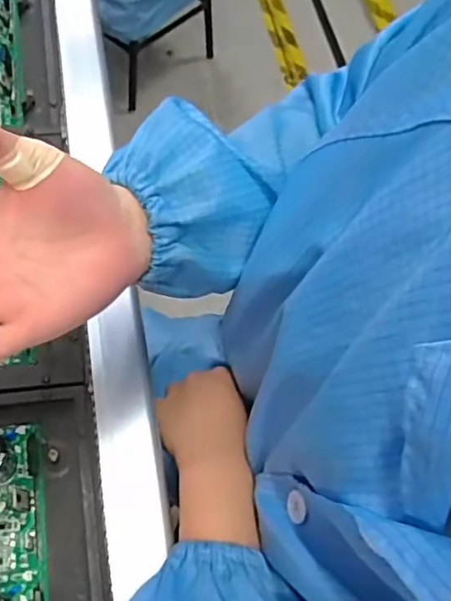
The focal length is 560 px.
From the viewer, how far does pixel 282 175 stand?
0.385 meters

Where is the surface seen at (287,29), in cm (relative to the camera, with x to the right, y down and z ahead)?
(15.9, -82.7, 193.8)

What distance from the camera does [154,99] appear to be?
171.6 cm

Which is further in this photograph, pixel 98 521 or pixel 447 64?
pixel 98 521

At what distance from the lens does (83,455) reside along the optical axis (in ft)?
1.328

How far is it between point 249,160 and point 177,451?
0.225 metres

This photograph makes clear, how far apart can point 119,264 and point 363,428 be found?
15.4 centimetres

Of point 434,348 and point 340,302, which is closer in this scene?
point 434,348

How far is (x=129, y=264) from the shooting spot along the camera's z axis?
319 mm

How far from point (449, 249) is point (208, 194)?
152 millimetres

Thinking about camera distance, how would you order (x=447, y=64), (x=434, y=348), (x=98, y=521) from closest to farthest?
(x=434, y=348) < (x=447, y=64) < (x=98, y=521)

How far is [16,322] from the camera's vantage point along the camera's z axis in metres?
0.276

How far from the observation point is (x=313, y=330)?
0.302 meters

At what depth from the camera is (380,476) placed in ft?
0.797

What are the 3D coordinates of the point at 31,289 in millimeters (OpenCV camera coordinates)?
(-103, -5, 283)

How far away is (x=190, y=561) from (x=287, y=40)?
1.850m

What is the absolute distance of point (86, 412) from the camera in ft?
1.398

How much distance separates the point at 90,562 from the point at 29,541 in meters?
0.048

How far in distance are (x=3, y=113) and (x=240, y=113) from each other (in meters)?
1.564

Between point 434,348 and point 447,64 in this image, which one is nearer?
point 434,348

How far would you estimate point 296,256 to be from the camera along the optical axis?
33.5 cm

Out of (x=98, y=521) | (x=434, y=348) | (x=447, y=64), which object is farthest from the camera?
(x=98, y=521)

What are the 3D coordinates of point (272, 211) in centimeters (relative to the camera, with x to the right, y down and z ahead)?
(2.4, -5.2, 36.9)
